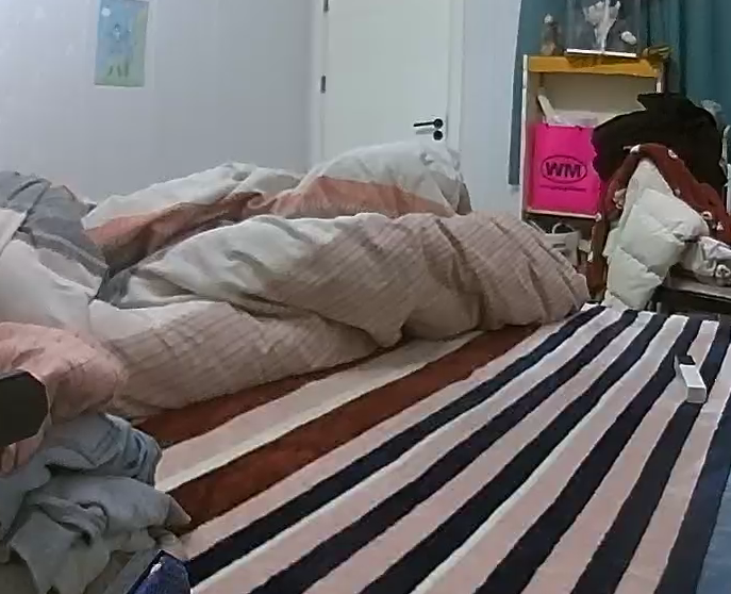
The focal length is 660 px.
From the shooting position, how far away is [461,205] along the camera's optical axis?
1.21 metres

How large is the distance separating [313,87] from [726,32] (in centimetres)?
233.2

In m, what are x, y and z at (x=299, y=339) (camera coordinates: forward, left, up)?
(0.926, 0.094, -0.058)

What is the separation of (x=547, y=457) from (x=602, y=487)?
9.0 cm

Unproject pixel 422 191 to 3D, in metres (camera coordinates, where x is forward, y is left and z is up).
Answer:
(1.132, -0.097, 0.185)

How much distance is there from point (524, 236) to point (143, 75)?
2311 millimetres

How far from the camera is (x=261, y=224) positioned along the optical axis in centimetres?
95.6

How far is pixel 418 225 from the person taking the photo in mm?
1017

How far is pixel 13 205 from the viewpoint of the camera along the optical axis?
0.81 m

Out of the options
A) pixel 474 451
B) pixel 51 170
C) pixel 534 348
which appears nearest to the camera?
pixel 474 451

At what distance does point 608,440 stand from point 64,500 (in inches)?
23.48

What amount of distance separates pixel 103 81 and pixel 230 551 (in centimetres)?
265.3

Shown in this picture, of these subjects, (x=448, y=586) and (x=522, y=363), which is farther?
(x=522, y=363)

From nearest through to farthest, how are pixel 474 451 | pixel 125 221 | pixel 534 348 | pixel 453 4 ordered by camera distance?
pixel 474 451, pixel 125 221, pixel 534 348, pixel 453 4

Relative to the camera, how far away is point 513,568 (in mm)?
485

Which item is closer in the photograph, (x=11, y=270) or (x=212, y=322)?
(x=11, y=270)

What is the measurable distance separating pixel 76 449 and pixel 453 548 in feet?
1.04

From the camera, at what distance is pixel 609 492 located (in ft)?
1.97

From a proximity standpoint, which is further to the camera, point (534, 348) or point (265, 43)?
point (265, 43)

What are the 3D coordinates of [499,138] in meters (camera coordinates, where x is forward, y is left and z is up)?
(3.245, -0.666, 0.818)

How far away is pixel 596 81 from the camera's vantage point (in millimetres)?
2776

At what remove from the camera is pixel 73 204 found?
2.954ft

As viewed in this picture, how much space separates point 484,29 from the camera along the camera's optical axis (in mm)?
3184
